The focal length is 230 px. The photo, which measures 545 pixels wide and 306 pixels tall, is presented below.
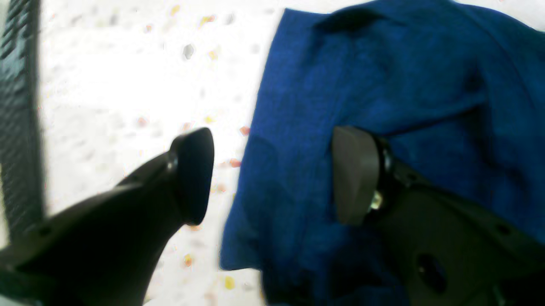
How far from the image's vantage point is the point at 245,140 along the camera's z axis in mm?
174

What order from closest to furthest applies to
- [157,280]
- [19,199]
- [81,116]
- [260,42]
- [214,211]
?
[260,42]
[214,211]
[157,280]
[81,116]
[19,199]

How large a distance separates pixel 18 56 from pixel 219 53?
330 millimetres

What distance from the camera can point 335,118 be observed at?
111mm

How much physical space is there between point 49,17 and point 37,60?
0.200ft

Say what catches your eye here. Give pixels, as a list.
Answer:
- t-shirt (383,85)

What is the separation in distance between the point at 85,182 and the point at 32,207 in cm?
11.6

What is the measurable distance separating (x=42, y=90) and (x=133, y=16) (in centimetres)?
19.5

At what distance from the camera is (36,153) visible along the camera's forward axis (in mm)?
296

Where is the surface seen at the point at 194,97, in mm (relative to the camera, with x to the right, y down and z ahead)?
(-67, -48, 191)

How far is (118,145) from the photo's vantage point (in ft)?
0.782

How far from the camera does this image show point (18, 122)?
300mm

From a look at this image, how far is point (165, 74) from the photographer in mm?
202

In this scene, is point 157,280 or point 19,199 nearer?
point 157,280

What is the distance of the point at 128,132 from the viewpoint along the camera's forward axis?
0.229m

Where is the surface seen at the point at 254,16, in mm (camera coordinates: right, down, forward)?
(-15, -97, 161)

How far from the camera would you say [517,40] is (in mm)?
91

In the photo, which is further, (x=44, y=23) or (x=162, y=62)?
(x=44, y=23)
